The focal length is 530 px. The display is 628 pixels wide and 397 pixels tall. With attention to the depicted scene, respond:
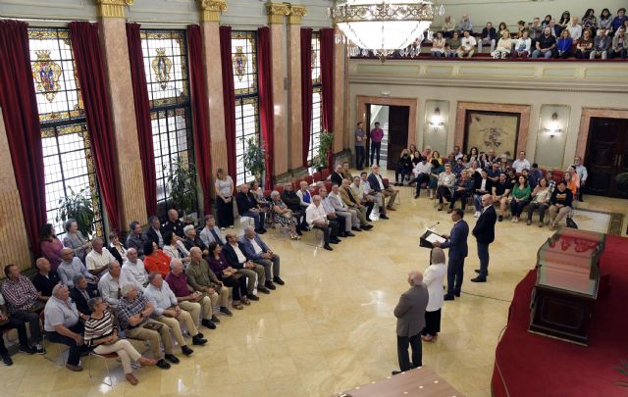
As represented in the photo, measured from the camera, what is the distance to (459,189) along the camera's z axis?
502 inches

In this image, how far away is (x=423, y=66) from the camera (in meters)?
15.3

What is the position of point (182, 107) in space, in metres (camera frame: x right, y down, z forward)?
(-2.70, -1.87, 10.86)

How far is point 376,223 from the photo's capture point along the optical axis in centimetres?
1209

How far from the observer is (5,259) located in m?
7.64

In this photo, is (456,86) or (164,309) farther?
(456,86)

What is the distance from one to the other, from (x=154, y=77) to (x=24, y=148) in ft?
10.4

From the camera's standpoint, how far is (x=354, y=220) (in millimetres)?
11555

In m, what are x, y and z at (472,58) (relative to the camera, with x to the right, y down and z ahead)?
(4.33, -3.83, 14.48)

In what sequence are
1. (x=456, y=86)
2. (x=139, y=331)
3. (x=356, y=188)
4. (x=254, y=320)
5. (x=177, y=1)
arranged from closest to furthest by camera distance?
(x=139, y=331)
(x=254, y=320)
(x=177, y=1)
(x=356, y=188)
(x=456, y=86)

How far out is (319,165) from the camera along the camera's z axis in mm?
15117

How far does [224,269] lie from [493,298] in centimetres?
433

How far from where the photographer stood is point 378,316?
8.00m

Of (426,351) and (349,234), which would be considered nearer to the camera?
(426,351)

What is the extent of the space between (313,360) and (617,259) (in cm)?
496

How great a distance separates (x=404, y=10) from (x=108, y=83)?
515cm

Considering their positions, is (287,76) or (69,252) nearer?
(69,252)

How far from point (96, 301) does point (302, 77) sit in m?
9.23

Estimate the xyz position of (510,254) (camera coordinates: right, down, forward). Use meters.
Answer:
(3.83, 1.09, 10.34)

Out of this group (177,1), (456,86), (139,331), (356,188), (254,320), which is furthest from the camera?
(456,86)

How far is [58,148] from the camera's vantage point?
8.55 meters

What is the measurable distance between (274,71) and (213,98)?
2245mm

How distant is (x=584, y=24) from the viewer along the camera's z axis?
14.5 meters
